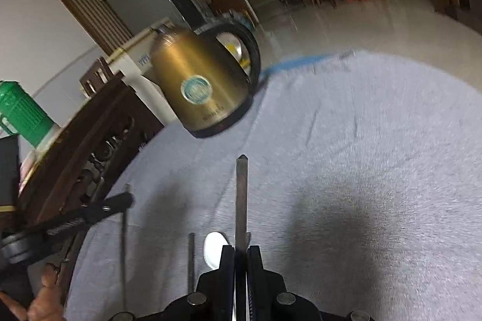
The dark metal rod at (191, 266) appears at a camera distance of 289 millimeters.
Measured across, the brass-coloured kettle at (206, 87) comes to 52 millimeters.
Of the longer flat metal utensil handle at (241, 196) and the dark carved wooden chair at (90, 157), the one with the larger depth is the dark carved wooden chair.
